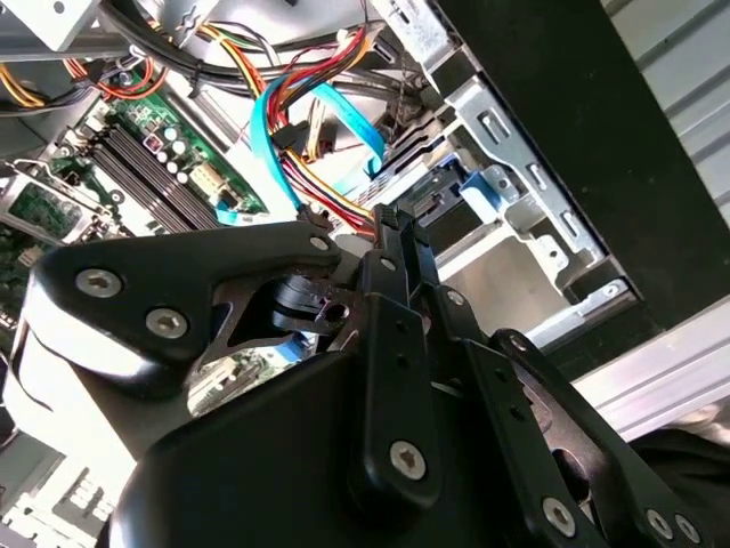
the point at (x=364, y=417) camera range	6.9 centimeters
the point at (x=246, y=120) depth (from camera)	30.9 centimeters
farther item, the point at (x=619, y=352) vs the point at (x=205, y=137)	the point at (x=205, y=137)
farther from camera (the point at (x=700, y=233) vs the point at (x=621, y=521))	the point at (x=700, y=233)
